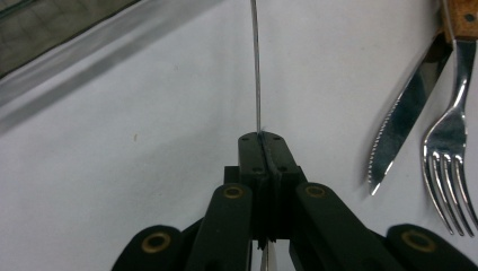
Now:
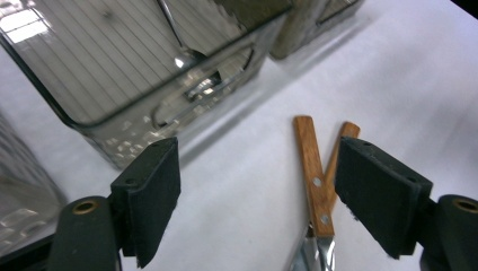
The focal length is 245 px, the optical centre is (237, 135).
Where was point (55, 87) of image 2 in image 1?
out of view
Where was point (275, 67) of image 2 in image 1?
out of view
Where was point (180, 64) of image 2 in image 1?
out of view
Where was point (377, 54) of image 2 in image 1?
out of view
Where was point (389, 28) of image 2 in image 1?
out of view
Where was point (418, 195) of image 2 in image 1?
on the gripper
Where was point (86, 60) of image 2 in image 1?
out of view
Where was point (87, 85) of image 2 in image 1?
out of view
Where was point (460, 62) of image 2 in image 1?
out of view
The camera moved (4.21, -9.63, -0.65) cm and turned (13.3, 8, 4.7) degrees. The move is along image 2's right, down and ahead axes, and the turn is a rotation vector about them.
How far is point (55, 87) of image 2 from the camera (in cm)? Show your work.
In image 1: out of view, so can't triangulate
Depth: about 18.4 cm
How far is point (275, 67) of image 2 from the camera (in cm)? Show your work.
In image 1: out of view, so can't triangulate
Depth: about 23.8 cm
